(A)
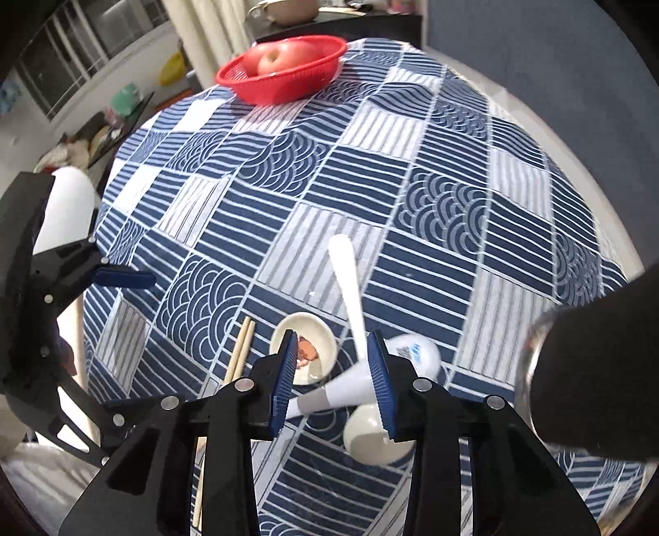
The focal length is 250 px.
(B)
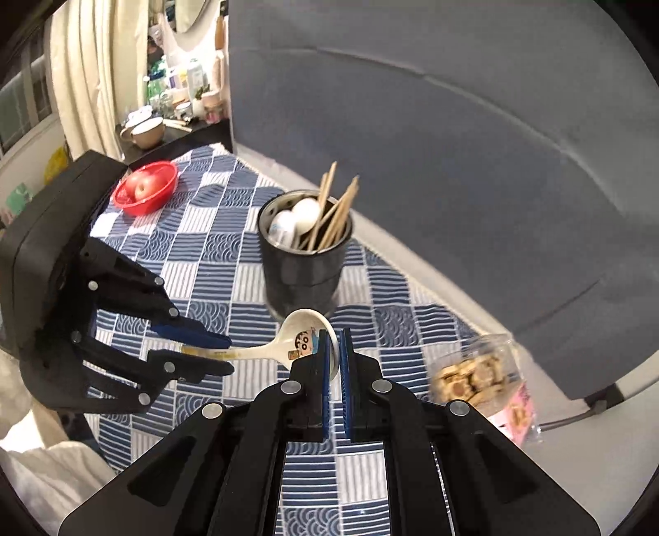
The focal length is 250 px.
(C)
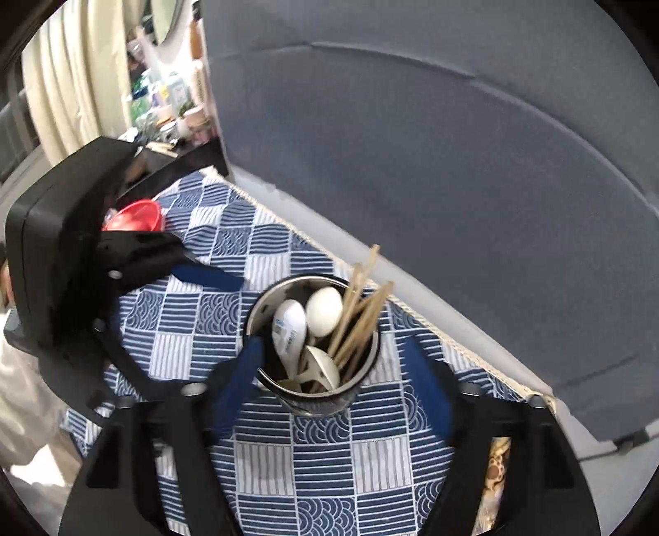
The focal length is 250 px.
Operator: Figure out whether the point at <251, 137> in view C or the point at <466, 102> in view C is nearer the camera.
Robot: The point at <466, 102> in view C
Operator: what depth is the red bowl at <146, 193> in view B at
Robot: Around 0.426 m
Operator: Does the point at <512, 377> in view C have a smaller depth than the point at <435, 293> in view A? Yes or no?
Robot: No
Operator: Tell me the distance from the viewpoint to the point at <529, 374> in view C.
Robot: Around 0.292 m
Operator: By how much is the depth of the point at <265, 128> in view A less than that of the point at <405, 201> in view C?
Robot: 0.062 m
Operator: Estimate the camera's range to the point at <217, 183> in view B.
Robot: Around 0.533 m
